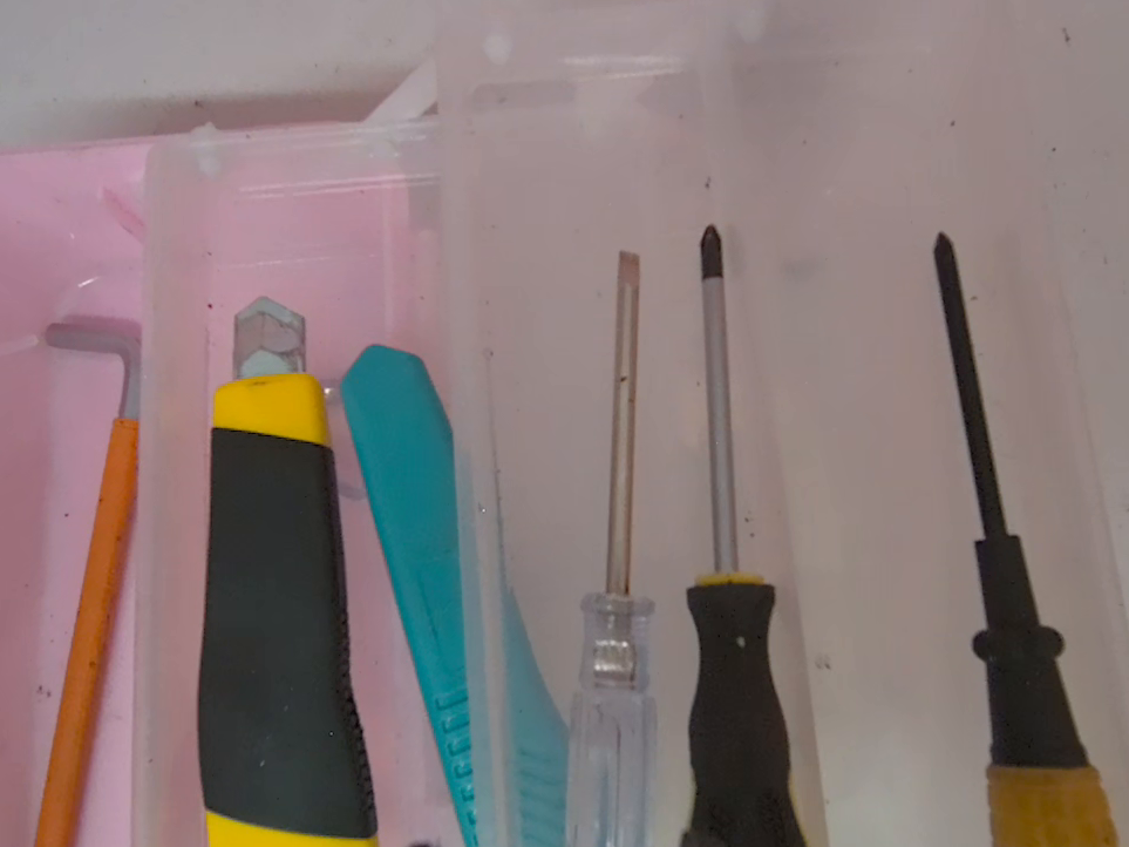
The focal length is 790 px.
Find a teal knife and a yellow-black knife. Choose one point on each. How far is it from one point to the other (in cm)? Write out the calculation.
Teal knife: at (412, 517), depth ≈ 20.1 cm
Yellow-black knife: at (285, 664), depth ≈ 19.0 cm
Offset across the image ≈ 4.3 cm
Depth offset = 20.1 - 19.0 = 1.1 cm
Total distance = √(offset across the image² + depth offset²) = √(4.3² + 1.1²) = 4.4 cm
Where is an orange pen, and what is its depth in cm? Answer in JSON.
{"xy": [89, 664], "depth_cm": 27.3}
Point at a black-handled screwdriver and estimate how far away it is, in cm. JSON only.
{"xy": [734, 689], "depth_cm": 15.4}
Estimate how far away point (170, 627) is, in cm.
19.5
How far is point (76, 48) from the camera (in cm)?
32.8
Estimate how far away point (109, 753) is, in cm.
27.4
